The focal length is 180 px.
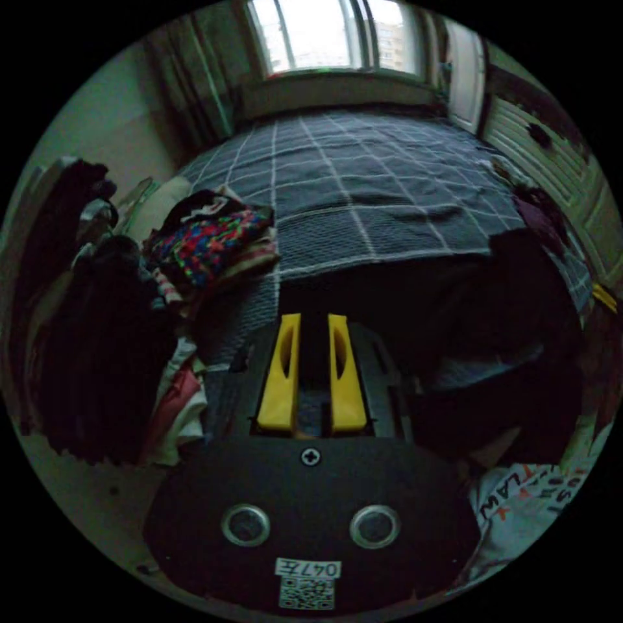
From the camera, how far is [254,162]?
0.642m

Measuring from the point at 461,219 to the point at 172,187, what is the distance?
105.0 cm

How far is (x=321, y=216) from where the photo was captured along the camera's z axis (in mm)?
437

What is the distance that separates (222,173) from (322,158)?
19.25 inches

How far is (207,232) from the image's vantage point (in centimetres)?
32.1

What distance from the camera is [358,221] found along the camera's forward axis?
417 millimetres

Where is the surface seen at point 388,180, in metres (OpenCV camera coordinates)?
(0.255, -0.465, 0.489)

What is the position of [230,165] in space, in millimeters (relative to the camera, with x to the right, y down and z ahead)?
(-424, -775, 683)

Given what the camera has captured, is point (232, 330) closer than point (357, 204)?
Yes

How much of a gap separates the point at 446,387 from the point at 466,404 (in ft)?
0.199

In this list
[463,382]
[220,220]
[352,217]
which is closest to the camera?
[463,382]

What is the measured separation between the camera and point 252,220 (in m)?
0.347

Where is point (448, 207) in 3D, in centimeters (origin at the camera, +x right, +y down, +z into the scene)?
(43.9, -35.7, 43.1)

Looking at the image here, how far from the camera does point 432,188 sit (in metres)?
0.476

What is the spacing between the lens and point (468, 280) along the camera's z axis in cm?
33.1

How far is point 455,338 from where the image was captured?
0.953ft

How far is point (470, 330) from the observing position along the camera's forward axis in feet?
0.956

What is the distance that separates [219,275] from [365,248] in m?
0.311

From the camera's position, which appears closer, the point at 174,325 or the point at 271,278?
the point at 174,325

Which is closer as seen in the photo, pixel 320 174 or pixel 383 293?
pixel 383 293

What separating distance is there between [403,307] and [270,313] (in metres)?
0.257

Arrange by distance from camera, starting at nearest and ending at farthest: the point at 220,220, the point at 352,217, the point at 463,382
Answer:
the point at 463,382
the point at 220,220
the point at 352,217

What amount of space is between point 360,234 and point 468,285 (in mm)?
284
